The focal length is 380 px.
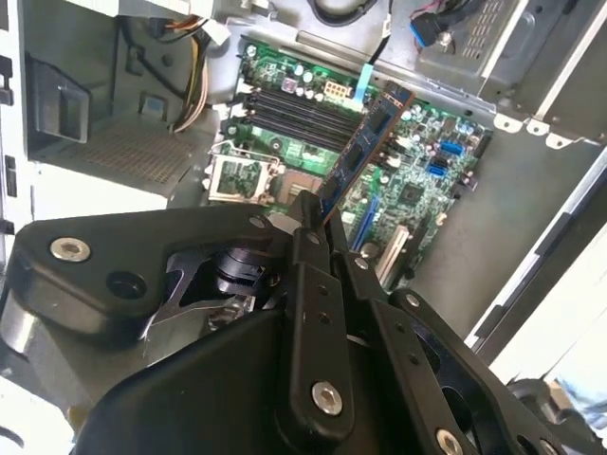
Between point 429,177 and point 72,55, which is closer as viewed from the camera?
point 72,55

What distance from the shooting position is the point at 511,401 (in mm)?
88

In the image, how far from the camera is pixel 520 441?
0.08m

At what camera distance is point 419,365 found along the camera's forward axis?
8.1 centimetres

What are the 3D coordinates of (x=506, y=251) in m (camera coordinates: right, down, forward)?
(0.166, 0.020, 0.303)

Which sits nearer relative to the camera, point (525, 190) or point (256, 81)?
point (525, 190)

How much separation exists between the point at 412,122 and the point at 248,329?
322mm

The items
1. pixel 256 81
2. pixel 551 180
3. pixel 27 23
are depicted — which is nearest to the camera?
pixel 27 23

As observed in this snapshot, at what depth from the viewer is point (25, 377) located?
7.4 cm

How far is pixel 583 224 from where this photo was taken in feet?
0.75

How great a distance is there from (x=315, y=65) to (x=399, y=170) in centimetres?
13.0

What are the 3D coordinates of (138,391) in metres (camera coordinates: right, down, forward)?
(-0.025, 0.025, 0.056)

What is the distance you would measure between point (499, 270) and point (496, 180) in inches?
3.43

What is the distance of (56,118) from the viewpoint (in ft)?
0.70

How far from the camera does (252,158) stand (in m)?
0.36

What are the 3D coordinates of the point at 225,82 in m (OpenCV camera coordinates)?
(-0.072, -0.133, 0.345)

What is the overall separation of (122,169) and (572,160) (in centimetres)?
31.2

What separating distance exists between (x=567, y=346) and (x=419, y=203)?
0.35 metres

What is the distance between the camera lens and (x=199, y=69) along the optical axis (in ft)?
1.08

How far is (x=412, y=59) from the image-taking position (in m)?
0.34

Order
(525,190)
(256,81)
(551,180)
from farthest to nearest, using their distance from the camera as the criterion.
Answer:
1. (256,81)
2. (525,190)
3. (551,180)

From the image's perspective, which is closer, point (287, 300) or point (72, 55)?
point (287, 300)

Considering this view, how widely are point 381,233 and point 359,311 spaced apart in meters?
0.32
